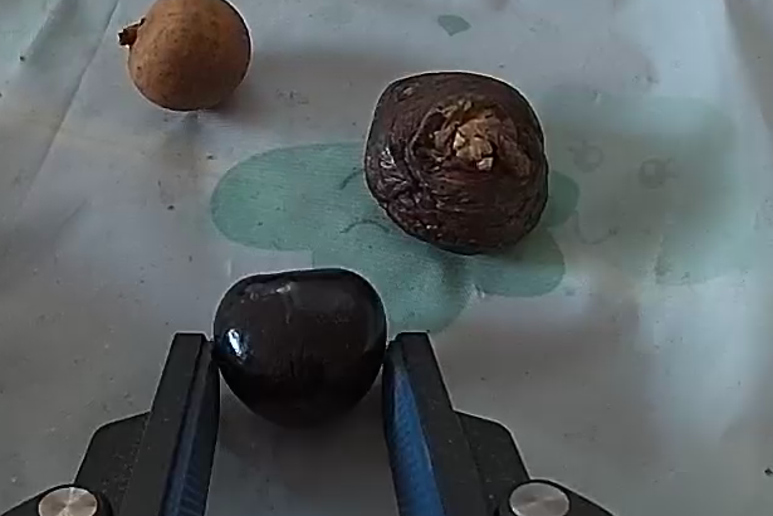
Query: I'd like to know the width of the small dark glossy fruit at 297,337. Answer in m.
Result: Approx. 0.026 m.
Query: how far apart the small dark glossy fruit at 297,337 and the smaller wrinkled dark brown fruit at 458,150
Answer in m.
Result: Approx. 0.043 m.
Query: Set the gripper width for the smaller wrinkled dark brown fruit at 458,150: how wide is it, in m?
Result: Approx. 0.033 m.
